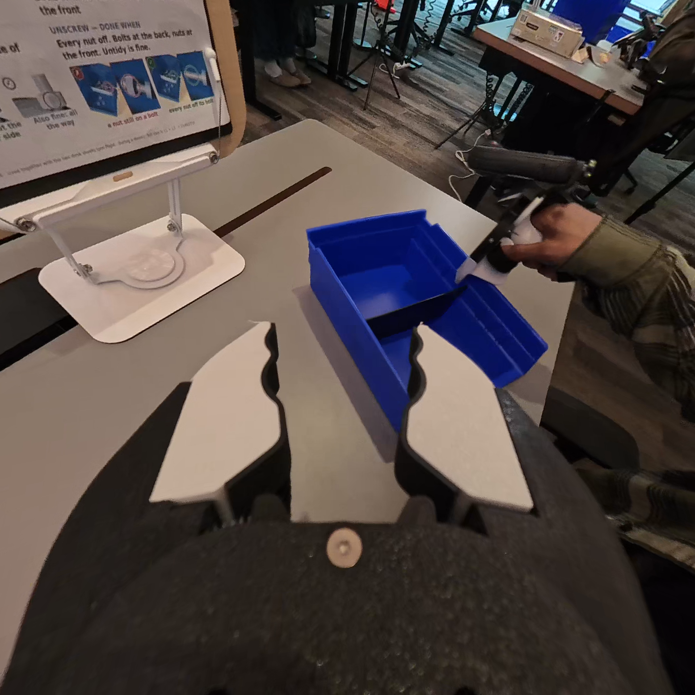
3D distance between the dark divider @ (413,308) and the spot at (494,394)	33 centimetres.
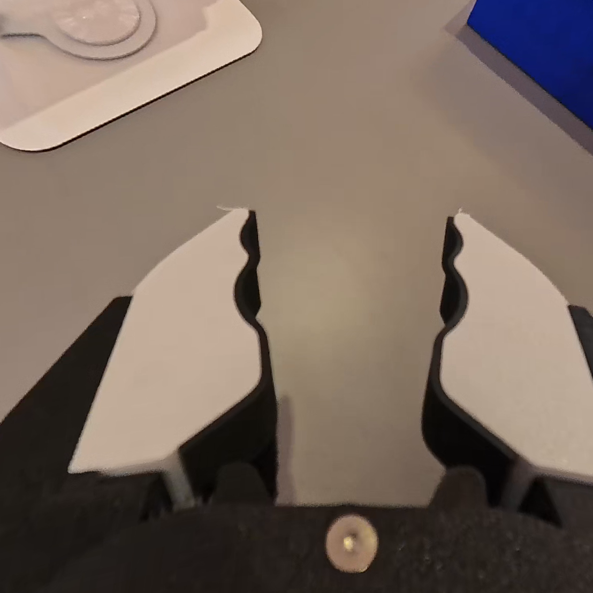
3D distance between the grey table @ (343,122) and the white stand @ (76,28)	22 centimetres.
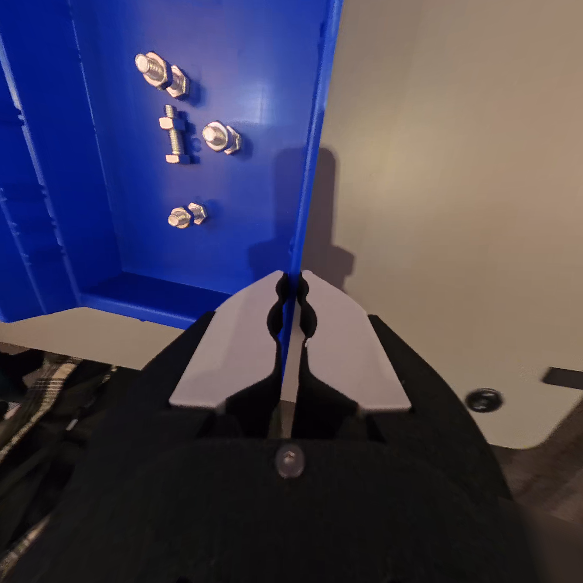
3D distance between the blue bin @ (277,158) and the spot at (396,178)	9 centimetres.
